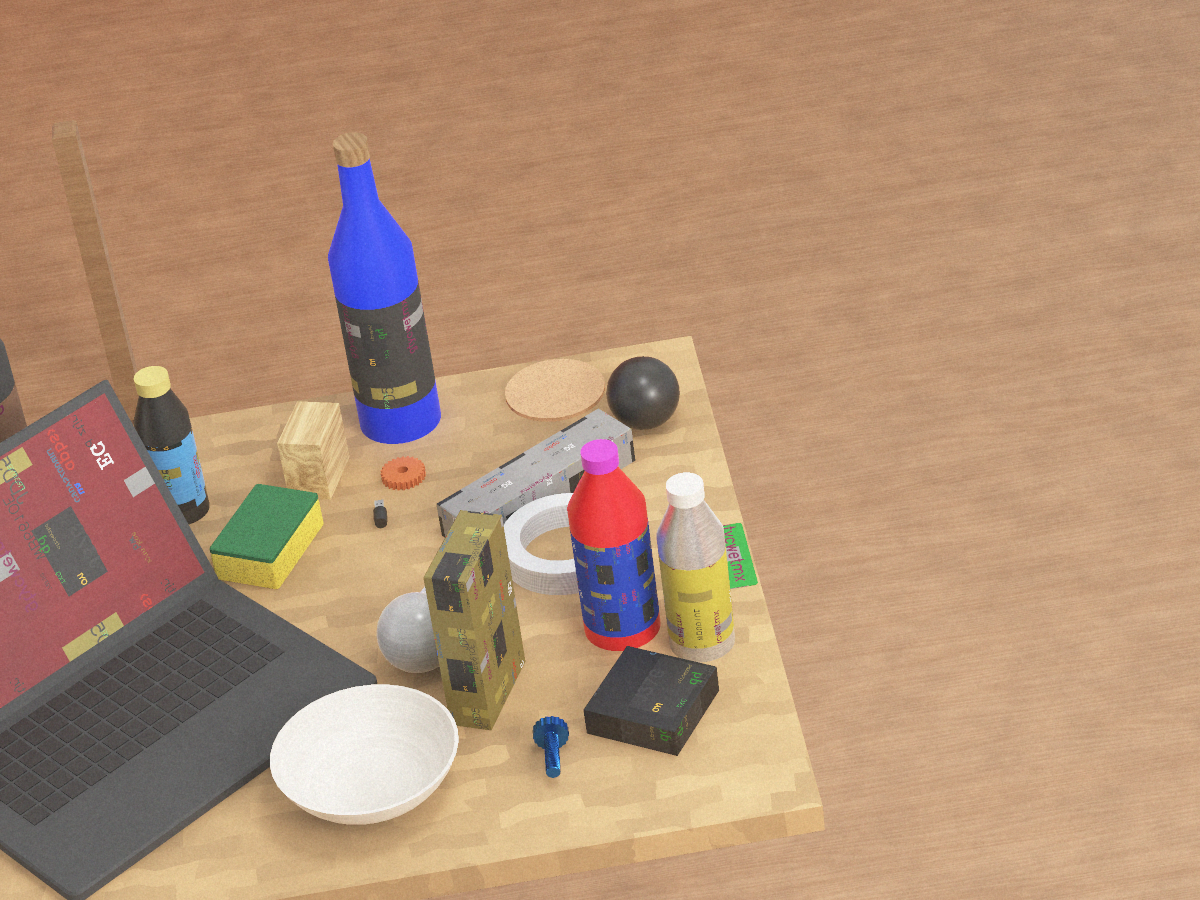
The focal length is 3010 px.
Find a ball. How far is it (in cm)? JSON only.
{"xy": [408, 634], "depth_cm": 245.9}
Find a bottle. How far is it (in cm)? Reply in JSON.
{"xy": [612, 553], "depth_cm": 243.4}
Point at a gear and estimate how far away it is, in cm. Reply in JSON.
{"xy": [403, 473], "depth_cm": 271.1}
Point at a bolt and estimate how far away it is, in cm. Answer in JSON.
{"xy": [551, 741], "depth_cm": 238.9}
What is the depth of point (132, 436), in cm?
258.2
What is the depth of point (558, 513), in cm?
262.8
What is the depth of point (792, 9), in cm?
480.8
